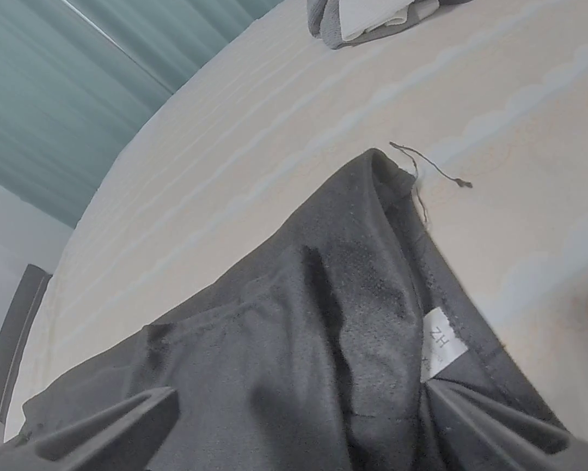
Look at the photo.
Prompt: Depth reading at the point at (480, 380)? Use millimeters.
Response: 76

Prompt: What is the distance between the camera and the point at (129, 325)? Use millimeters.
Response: 245

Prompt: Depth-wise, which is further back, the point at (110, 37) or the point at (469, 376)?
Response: point at (110, 37)

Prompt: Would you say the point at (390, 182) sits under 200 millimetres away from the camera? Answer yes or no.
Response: yes

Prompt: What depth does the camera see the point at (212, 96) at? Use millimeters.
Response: 542

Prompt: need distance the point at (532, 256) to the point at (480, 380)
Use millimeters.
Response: 49

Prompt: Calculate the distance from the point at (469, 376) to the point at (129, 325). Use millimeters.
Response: 278

